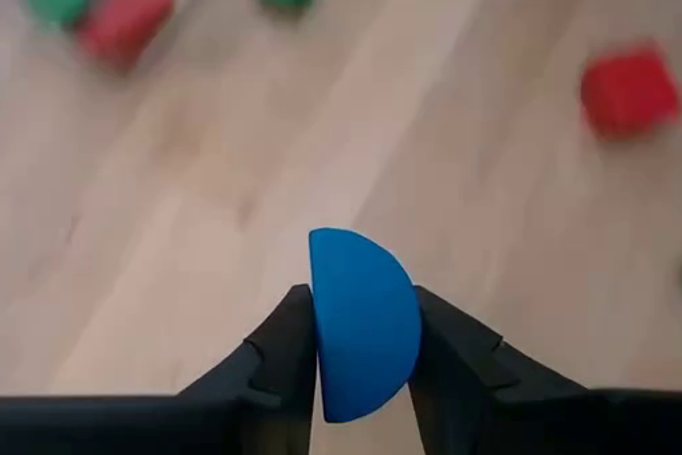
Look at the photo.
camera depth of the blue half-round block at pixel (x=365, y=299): 86 mm
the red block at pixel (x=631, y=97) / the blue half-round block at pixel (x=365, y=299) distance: 193 mm
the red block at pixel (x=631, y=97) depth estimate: 198 mm
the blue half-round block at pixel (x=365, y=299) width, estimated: 20 mm
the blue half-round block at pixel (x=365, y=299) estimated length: 34 mm
